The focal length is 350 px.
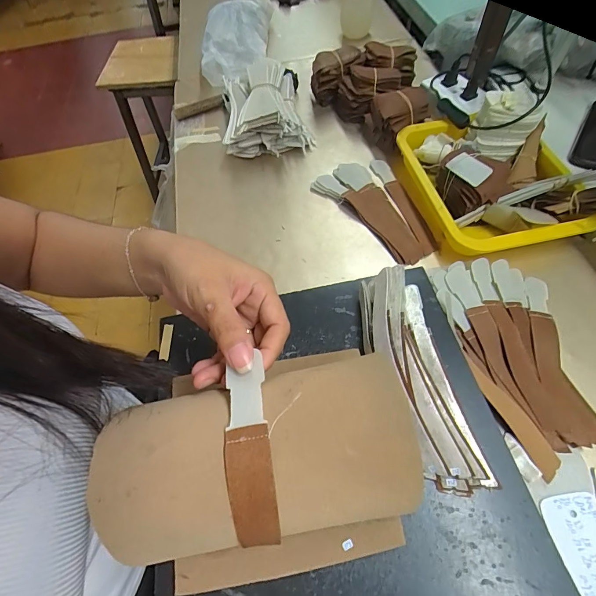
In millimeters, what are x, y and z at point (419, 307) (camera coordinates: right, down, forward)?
(126, 10, 360)

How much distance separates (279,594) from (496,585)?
0.157 meters

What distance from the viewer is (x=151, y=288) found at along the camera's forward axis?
290mm

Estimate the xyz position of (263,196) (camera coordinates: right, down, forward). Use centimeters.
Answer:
(-5.4, -15.7, 54.2)

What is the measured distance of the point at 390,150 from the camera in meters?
0.569

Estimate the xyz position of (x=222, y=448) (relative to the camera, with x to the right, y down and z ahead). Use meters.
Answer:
(-0.042, 0.083, 0.192)

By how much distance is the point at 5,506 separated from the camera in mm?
167

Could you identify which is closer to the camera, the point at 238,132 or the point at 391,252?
the point at 391,252

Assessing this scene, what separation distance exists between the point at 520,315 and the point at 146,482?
400 millimetres

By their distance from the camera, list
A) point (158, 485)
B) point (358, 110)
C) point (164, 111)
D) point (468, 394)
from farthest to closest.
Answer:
point (164, 111), point (358, 110), point (468, 394), point (158, 485)

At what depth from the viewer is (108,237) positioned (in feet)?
0.969

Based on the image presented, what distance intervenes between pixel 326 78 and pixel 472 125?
258mm

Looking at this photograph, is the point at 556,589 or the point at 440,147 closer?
the point at 556,589

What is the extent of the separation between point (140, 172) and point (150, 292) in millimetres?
1509

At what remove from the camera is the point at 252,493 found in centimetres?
18.6

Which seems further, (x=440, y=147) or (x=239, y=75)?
(x=239, y=75)

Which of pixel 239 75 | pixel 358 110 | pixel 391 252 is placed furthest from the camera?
pixel 239 75

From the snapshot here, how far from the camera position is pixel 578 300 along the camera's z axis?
42.1 cm

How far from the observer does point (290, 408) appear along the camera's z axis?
20.1 centimetres

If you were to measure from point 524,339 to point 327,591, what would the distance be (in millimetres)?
308

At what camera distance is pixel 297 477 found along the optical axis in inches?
7.44

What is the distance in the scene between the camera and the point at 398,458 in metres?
0.189

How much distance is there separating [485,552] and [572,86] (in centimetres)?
71.0
